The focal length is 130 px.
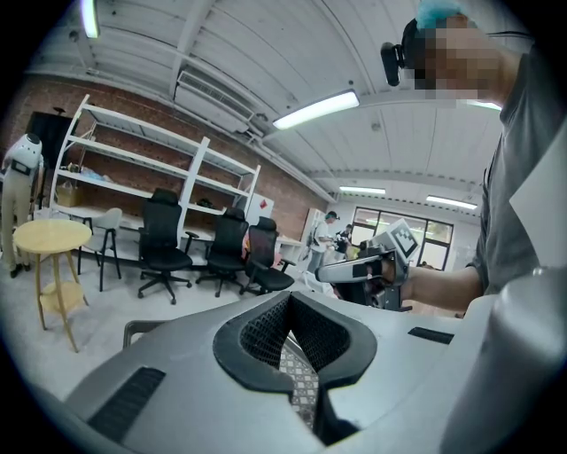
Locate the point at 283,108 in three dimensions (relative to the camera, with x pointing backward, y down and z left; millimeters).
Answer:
(-1747, -1898, 45)

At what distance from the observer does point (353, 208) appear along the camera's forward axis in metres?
4.759

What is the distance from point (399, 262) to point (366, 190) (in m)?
3.502

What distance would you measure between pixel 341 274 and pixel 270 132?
9.562ft

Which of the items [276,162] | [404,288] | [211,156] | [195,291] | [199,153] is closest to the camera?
[404,288]

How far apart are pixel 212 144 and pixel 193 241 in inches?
73.53

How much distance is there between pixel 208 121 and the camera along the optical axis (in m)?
1.880

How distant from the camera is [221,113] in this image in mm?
1666

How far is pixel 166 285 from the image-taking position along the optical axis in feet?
3.650

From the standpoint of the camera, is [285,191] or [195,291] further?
[285,191]

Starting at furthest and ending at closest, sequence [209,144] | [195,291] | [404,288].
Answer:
1. [209,144]
2. [195,291]
3. [404,288]

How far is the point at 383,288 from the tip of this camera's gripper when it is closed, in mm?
190

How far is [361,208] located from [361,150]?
2976 millimetres

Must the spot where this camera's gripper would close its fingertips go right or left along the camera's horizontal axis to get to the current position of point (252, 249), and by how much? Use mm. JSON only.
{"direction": "left", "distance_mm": 442}

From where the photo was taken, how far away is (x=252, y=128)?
214.5 centimetres

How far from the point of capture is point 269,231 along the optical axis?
191.4cm

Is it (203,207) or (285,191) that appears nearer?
(203,207)

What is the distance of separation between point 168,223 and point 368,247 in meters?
1.965

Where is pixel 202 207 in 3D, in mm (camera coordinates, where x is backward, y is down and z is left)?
(-1756, -273, 1224)

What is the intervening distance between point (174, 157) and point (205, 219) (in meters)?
1.251

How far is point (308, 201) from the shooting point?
4.555 meters

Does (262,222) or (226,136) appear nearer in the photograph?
(262,222)

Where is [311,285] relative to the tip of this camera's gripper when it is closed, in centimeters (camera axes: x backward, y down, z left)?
(-175.4, 82.0, -35.5)

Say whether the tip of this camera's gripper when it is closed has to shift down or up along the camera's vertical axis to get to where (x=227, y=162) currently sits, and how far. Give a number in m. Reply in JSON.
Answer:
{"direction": "up", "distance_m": 1.126}

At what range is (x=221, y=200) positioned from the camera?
8.139 feet

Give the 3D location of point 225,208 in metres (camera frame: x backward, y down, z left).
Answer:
(-2.334, -0.330, 1.127)

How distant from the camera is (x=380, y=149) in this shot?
1947 mm
